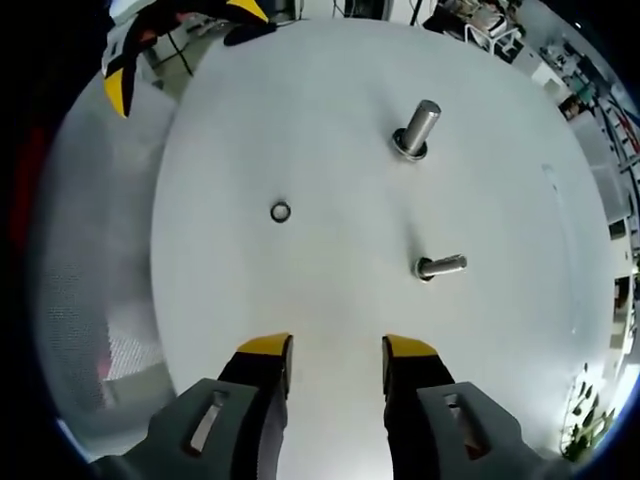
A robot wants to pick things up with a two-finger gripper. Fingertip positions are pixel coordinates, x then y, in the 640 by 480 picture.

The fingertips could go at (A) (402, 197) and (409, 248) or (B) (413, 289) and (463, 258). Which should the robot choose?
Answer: B

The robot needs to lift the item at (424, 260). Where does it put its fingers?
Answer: [[431, 301], [445, 233]]

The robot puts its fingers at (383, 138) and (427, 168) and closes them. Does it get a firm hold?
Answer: No

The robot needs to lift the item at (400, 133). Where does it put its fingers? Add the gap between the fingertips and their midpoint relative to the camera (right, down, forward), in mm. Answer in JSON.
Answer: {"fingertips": [[397, 118], [438, 142]], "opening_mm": 42, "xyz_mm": [78, -99, 153]}

